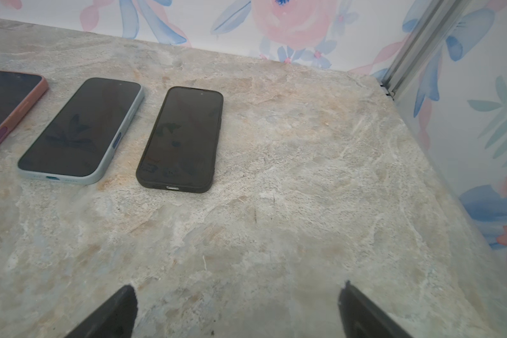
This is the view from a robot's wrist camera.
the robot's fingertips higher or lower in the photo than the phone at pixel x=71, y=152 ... lower
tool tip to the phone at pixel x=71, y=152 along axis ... 0.145 m
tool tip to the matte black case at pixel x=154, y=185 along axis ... 0.123 m
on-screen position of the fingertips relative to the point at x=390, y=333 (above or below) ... above
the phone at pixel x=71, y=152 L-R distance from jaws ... left 0.168 m
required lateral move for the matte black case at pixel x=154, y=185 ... left
